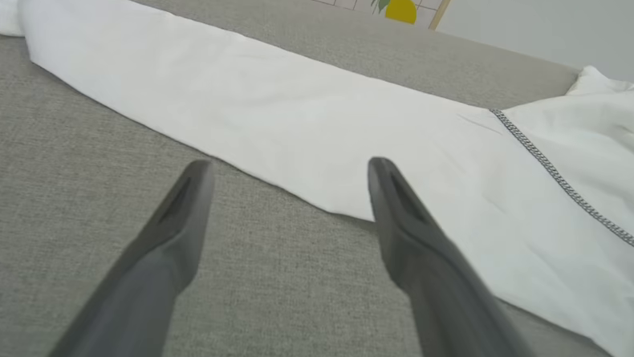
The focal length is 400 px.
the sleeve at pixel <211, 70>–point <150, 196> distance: 0.10 meters.
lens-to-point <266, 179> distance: 0.20 meters.
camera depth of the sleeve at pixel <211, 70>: 0.24 meters.
